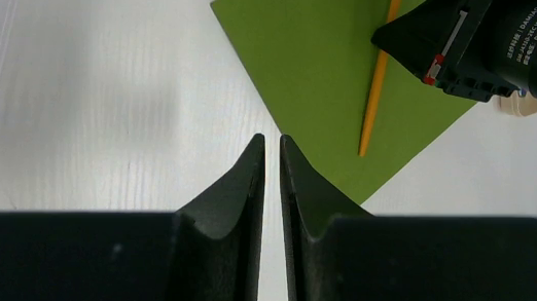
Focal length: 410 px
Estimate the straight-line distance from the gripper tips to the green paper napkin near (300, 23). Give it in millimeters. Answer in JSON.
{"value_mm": 170}
